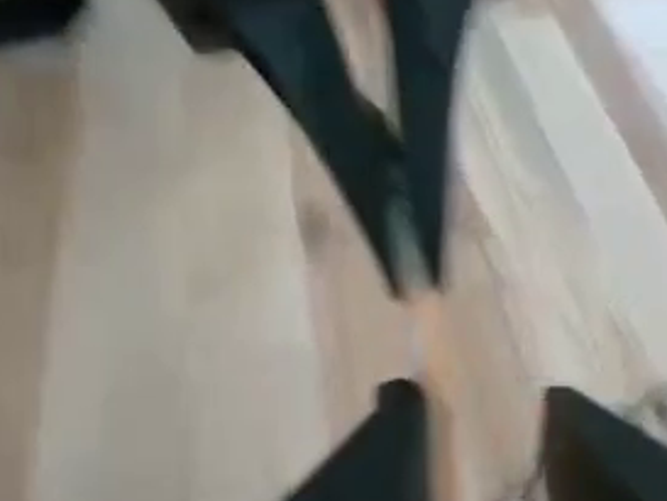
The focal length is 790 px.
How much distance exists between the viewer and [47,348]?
0.860ft

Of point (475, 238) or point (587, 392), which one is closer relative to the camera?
point (587, 392)

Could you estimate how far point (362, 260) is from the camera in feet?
1.020

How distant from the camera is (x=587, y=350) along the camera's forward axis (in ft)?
0.972

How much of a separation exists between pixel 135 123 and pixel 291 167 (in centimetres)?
6.8

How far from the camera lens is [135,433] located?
0.246 m

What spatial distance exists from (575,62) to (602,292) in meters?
0.176

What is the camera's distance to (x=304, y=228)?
317 millimetres

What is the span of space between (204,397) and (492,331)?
10.9cm

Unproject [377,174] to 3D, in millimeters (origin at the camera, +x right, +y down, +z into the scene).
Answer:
(8, -13, 140)

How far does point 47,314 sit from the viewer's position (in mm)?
271

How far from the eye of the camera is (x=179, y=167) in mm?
330

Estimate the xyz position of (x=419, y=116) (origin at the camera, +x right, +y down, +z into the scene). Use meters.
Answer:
(0.015, -0.023, 0.140)

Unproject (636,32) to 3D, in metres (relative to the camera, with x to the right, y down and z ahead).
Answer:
(0.189, -0.135, 0.481)

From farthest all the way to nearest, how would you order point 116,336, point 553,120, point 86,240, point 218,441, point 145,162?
point 553,120 > point 145,162 > point 86,240 > point 116,336 > point 218,441

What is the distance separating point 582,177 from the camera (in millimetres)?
370

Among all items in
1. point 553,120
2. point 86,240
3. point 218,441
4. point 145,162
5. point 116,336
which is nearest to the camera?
point 218,441

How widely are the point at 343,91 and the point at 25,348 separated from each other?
16.7cm

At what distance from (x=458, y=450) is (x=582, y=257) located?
4.64 inches

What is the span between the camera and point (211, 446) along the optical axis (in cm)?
24.6

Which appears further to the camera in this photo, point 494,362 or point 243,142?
point 243,142

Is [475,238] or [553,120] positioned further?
[553,120]

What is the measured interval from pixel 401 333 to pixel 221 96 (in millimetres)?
147
